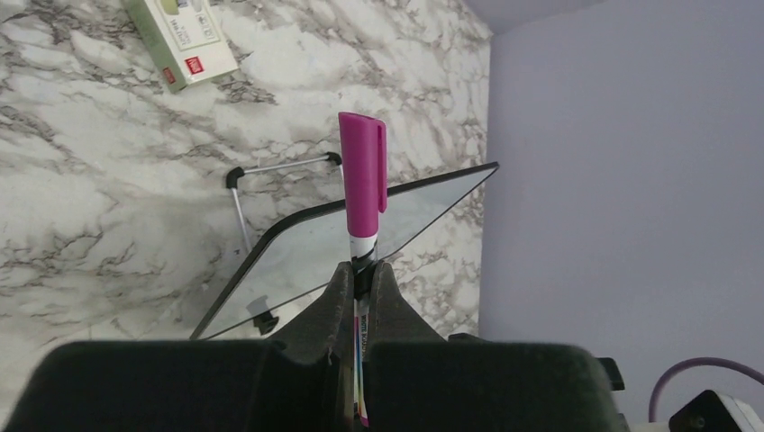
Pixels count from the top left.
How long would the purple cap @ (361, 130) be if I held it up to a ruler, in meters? That's around 0.040 m.
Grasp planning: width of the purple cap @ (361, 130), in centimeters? 1.4 cm
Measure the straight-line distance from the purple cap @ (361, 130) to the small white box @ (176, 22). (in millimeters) Close to 288 mm.
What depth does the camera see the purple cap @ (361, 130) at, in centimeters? The purple cap @ (361, 130) sits about 11.8 cm away.
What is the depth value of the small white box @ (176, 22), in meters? I'd say 0.315 m.
